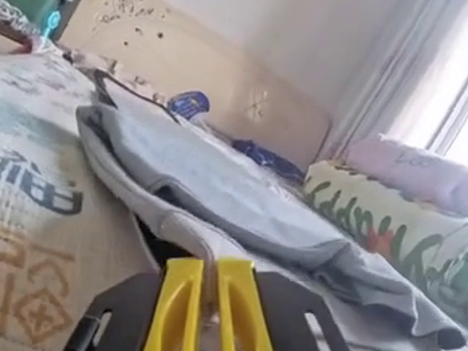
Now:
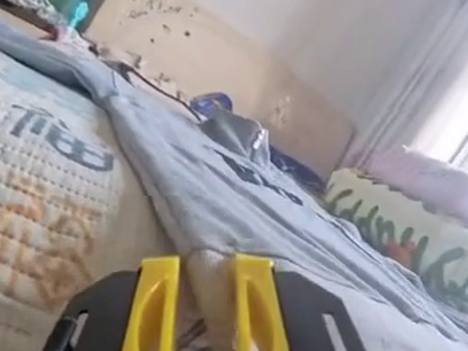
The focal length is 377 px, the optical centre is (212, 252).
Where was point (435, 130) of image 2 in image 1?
[411, 117]
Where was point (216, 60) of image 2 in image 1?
[190, 60]
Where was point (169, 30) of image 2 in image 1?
[142, 32]
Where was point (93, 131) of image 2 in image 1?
[64, 168]
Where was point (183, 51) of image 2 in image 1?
[156, 52]
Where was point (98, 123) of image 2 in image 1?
[69, 156]
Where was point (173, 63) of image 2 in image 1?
[148, 65]
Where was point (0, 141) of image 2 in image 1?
out of view
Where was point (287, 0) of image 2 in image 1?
out of view
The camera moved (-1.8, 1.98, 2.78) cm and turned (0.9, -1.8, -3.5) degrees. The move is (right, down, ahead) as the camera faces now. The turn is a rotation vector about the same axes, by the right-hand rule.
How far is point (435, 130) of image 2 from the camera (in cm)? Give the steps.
In image 1: (411, 117)
Lens distortion: too large to triangulate
Estimated depth ≈ 183.0 cm
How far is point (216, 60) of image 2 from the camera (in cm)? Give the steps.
In image 1: (190, 60)
Lens distortion: too large to triangulate
Estimated depth ≈ 210.3 cm
